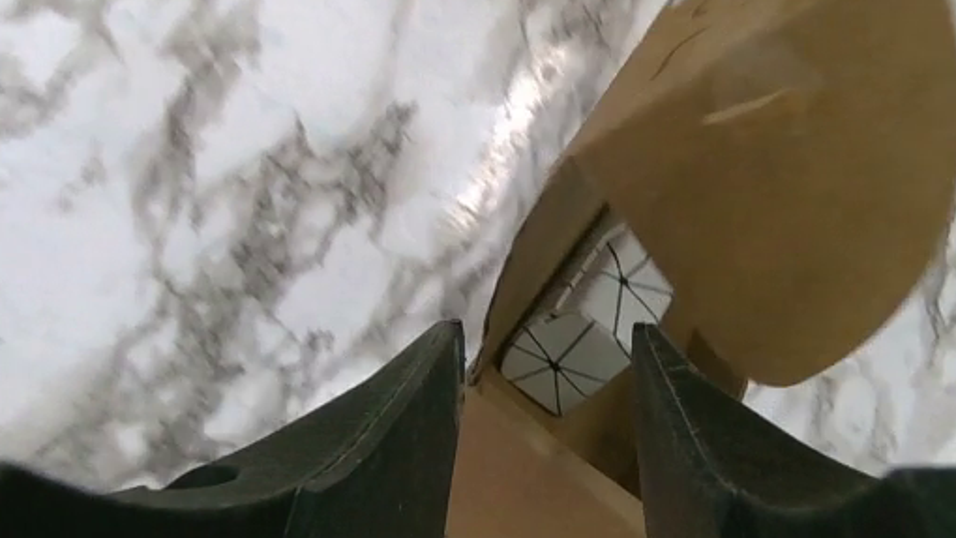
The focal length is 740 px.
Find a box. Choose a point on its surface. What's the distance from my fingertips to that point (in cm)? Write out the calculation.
Where the fingertips would meet: pixel (545, 339), depth ≈ 14.9 cm
Box: pixel (756, 180), depth ≈ 11.9 cm
Ahead = object depth - fingertip depth = 11.9 - 14.9 = -3.0 cm
Right of the fingertips ≈ 3.6 cm
Down from the fingertips ≈ -2.9 cm
Distance = √(ahead² + right² + down²) = √((-3.0)² + 3.6² + (-2.9)²) = 5.5 cm
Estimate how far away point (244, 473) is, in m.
0.07
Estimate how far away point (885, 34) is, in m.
0.10
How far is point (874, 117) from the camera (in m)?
0.11
